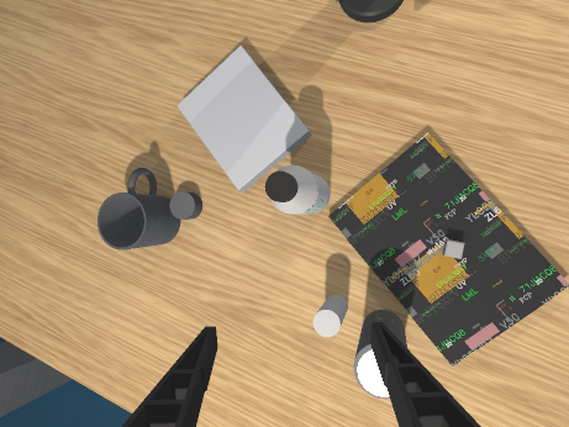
### Measure how far the book at (414, 261) and the cube at (453, 248) are from each other.
~1.9 in

### How far away from the viewer does the can at (365, 356) sit?
~13.8 in

### Can you measure the mug at (130, 219) to the can at (365, 356)?
~15.3 in

### How far apart, point to point, are the bottle at (299, 190) and the cylinder at (331, 316)?
~5.9 in

### How far is the box at (243, 120) located from the point at (107, 179)?
~9.9 in

### Of the bottle at (299, 190) and the mug at (130, 219), which one is farther from the camera?
the mug

